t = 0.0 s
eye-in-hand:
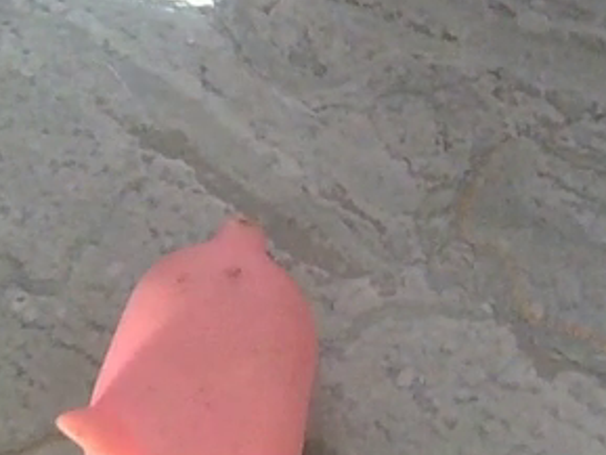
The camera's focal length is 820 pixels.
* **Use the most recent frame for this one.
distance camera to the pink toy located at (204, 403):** 107 millimeters.
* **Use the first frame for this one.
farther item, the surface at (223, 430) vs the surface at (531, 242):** The surface at (531, 242).
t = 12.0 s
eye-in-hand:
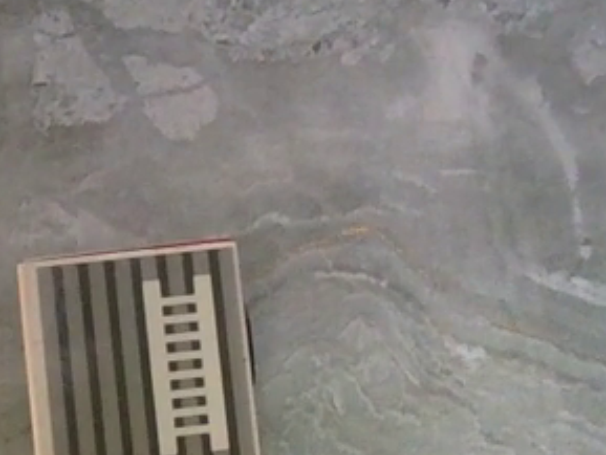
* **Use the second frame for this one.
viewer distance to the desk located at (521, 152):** 140 millimeters.
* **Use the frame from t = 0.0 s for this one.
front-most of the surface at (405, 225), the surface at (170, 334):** The surface at (170, 334).
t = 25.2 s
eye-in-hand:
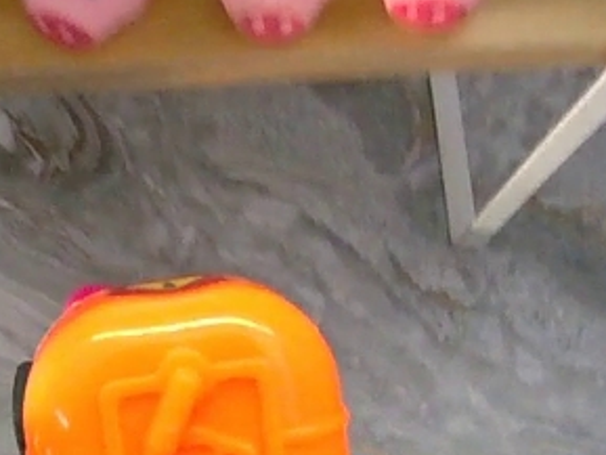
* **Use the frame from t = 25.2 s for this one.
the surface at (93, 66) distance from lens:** 201 millimeters.
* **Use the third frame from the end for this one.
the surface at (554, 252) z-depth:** 141 millimeters.
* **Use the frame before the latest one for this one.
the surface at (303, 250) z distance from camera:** 133 millimeters.
